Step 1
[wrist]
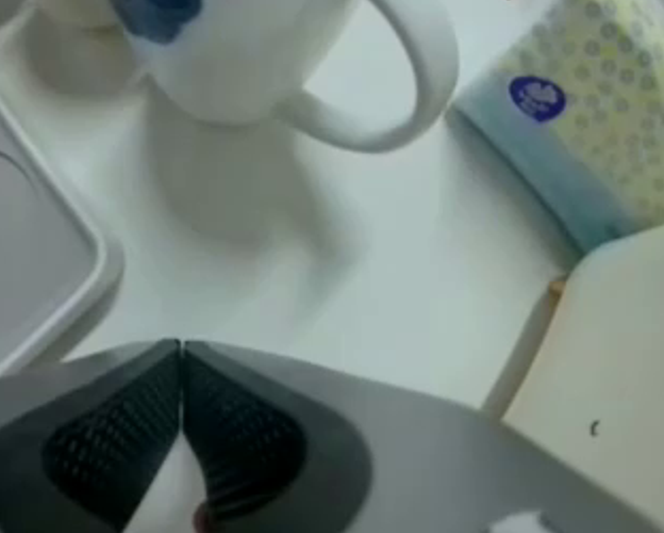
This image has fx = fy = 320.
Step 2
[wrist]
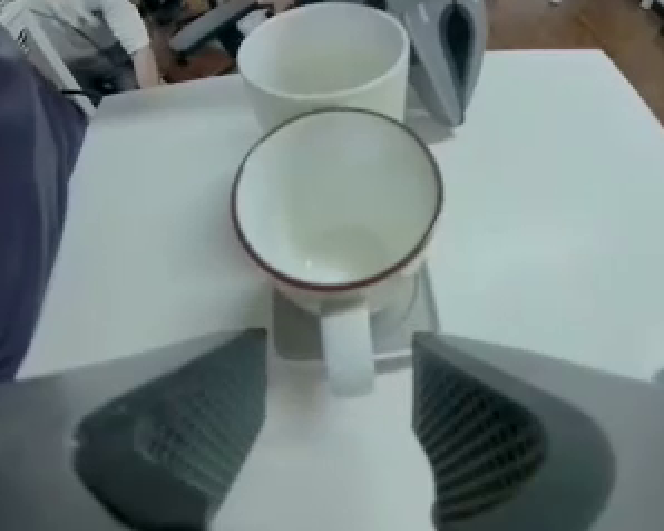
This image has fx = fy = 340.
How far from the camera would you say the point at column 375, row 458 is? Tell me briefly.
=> Estimated at 18.4 cm.
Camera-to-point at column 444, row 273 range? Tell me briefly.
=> Looks like 21.7 cm.
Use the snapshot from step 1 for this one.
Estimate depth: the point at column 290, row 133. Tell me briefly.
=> Depth: 12.4 cm.
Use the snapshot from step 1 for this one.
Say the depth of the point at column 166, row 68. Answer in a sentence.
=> That's 6.8 cm.
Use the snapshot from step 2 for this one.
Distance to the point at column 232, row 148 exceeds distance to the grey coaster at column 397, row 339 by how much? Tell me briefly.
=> Something like 8.2 cm.
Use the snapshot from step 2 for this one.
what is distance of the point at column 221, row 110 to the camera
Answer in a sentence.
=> The point at column 221, row 110 sits about 29.4 cm away.
